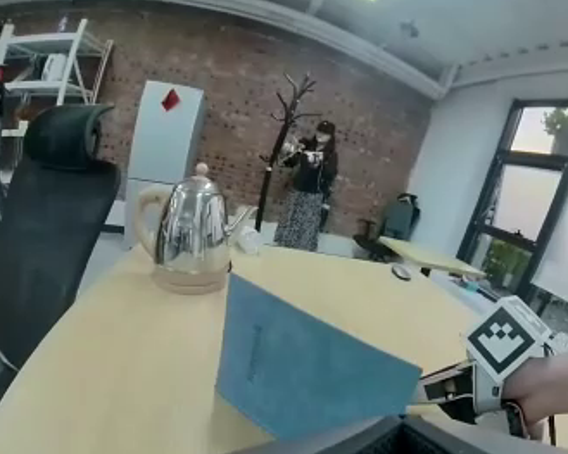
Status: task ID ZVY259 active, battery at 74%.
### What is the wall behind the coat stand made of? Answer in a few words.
Reddish-brown brick

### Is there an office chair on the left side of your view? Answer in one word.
Yes

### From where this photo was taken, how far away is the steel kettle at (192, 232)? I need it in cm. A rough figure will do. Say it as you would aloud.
fifty-three centimetres

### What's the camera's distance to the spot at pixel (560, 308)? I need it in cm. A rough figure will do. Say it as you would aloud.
one hundred twenty centimetres

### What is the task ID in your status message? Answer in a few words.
ZVY259

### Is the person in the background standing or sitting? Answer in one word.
Standing

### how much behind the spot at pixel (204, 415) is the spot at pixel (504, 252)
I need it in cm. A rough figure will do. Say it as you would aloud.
one hundred sixty-six centimetres

